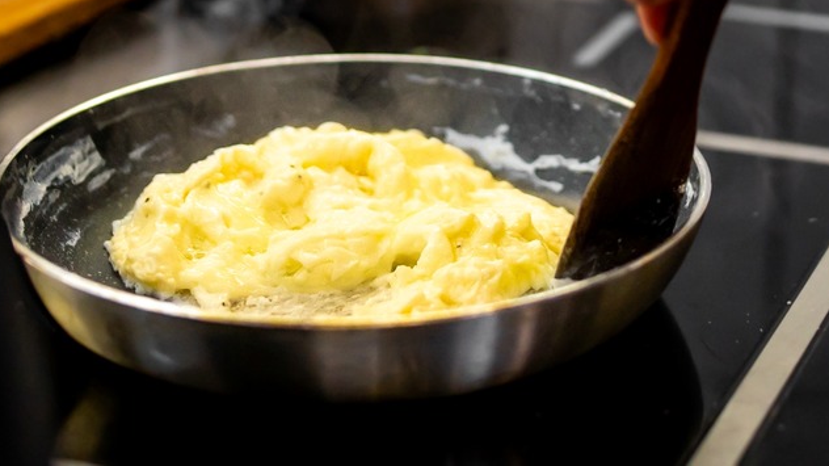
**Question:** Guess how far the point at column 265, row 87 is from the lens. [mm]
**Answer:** The camera is 688 millimetres from the point at column 265, row 87.

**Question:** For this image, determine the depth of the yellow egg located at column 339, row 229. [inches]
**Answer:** Approximately 23.2 inches.

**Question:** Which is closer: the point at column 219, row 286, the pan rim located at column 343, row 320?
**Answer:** The pan rim located at column 343, row 320 is the nearer one.

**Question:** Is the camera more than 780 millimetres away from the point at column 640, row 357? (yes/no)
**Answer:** No

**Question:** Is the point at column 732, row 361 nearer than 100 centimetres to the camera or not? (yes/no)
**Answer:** Yes

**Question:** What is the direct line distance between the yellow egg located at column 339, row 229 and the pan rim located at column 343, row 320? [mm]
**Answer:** Roughly 93 millimetres in a straight line.

